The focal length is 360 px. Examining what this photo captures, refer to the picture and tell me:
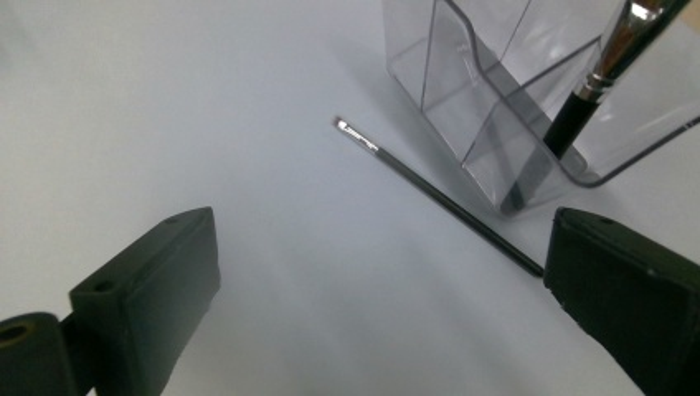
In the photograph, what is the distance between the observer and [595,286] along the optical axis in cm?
7.7

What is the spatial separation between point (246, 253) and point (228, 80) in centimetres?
11.8

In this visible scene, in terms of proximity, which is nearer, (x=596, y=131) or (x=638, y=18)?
(x=638, y=18)

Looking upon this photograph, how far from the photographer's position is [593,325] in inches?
3.08

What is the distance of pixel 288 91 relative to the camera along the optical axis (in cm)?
23.5

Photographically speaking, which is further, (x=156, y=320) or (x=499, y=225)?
(x=499, y=225)

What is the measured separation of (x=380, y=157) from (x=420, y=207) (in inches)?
1.49

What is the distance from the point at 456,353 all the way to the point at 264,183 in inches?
5.77

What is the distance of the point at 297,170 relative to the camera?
22.3cm

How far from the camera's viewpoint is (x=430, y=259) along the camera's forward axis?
0.201 m

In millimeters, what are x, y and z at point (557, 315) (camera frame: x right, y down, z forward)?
(109, 62, 186)

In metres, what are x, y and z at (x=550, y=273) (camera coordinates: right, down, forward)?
(0.051, 0.019, 0.091)

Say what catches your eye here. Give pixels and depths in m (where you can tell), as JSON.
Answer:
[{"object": "thicker black-handled brush", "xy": [590, 81], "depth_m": 0.136}, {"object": "clear plastic compartmented holder", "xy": [527, 91]}]

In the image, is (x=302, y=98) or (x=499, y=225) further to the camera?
(x=302, y=98)

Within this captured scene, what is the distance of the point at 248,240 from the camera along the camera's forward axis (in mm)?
218

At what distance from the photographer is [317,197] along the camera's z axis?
0.217 meters

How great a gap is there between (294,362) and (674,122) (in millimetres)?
249

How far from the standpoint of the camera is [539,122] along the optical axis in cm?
19.9
